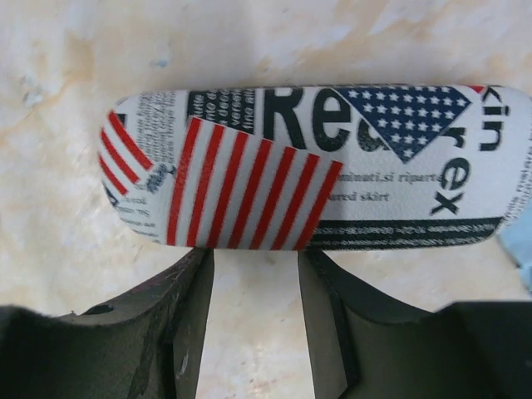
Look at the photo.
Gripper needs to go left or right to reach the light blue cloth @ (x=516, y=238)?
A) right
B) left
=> A
